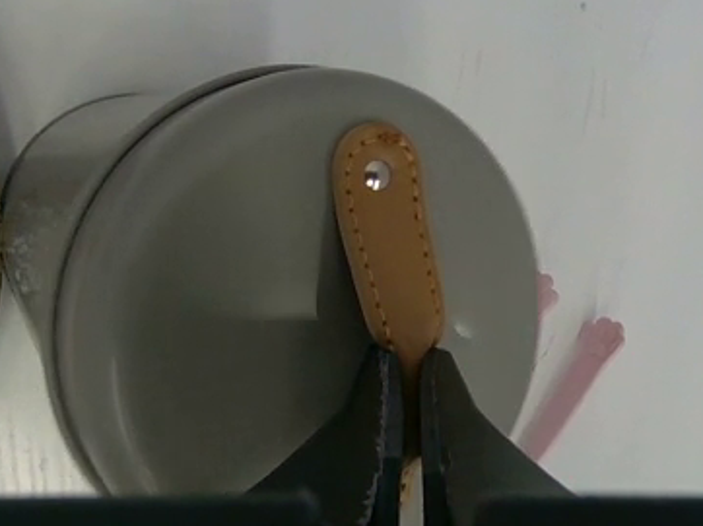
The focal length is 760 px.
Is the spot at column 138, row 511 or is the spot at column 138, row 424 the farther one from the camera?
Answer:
spot at column 138, row 424
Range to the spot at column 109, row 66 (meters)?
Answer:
0.292
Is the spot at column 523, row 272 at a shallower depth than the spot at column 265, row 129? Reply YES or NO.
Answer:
NO
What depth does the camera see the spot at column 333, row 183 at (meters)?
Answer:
0.149
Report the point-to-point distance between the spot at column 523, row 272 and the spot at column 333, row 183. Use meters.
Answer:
0.050
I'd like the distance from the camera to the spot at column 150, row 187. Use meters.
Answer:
0.143
